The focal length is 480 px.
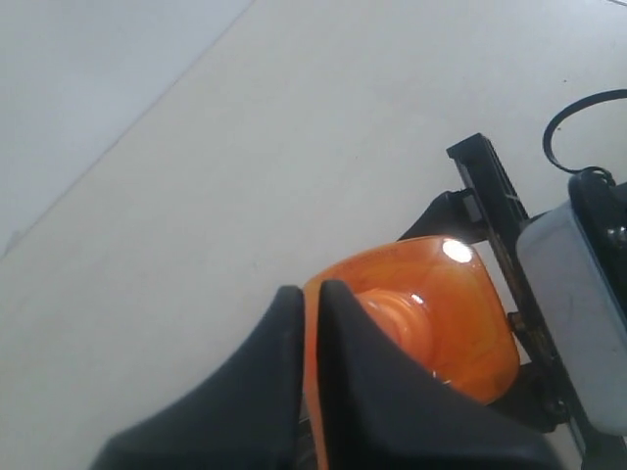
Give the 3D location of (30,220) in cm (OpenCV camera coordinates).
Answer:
(-26.7, 0.8, 46.4)

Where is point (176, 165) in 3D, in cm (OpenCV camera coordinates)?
(-13.3, -4.7, 48.0)

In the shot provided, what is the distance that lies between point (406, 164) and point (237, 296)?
0.643 ft

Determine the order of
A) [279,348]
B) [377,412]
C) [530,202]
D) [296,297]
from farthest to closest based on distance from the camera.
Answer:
[530,202], [296,297], [279,348], [377,412]

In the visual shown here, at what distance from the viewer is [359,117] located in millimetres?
478

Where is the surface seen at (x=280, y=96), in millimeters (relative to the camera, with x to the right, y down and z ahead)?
(-31, -120, 499)

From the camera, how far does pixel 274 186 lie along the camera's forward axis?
46.0cm

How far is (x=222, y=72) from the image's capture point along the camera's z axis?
0.520m

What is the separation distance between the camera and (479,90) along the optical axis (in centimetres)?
47.5

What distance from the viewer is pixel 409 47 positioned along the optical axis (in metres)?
0.505

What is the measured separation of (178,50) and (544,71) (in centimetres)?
37.2

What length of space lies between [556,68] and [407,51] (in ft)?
0.476

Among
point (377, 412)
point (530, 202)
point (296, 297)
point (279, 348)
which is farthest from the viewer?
point (530, 202)

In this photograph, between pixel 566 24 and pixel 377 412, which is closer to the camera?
pixel 377 412

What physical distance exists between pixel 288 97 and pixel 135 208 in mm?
187

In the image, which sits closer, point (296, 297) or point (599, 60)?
point (296, 297)

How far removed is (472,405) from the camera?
0.067m

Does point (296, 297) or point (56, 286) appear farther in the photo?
point (56, 286)

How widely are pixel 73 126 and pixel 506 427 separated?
46.9cm

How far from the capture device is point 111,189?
1.555 ft

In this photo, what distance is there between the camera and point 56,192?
470 millimetres

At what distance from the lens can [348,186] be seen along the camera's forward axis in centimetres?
44.9

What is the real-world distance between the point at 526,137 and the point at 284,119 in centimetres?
23.0
